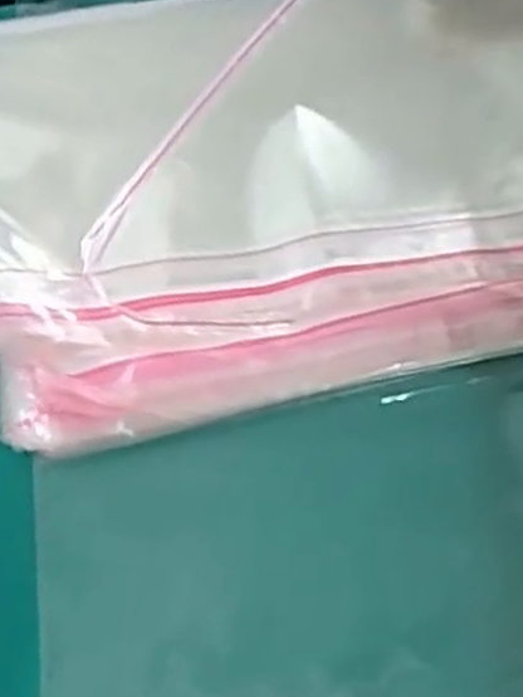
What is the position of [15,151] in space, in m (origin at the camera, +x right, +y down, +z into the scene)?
(-0.102, -0.082, 0.399)

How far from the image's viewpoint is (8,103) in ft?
1.345

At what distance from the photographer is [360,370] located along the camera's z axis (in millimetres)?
353

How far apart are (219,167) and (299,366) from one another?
106mm

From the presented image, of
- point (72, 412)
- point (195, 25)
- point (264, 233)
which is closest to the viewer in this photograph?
point (72, 412)

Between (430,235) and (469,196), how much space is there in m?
0.026

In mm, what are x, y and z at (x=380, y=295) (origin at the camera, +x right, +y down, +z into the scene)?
(46, -21, 363)

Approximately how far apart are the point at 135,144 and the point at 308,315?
4.49 inches

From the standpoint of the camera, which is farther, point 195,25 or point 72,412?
point 195,25

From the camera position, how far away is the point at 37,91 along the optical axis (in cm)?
41.3

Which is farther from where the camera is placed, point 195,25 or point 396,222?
point 195,25

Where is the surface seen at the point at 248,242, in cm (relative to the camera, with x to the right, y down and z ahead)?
(-0.5, -4.3, 38.3)

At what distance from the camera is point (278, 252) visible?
378 mm

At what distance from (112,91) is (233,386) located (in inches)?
5.93

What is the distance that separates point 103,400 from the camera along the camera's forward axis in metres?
0.348

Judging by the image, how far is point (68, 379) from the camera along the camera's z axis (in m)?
0.352

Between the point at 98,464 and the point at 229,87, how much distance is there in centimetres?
18.3

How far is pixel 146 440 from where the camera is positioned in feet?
1.150

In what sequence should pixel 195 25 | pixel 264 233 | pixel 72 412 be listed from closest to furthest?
1. pixel 72 412
2. pixel 264 233
3. pixel 195 25

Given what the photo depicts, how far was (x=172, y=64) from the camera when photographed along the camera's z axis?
0.425 meters

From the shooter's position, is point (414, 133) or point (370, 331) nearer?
point (370, 331)

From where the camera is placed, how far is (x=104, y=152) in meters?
0.404

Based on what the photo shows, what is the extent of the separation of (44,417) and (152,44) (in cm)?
18.3
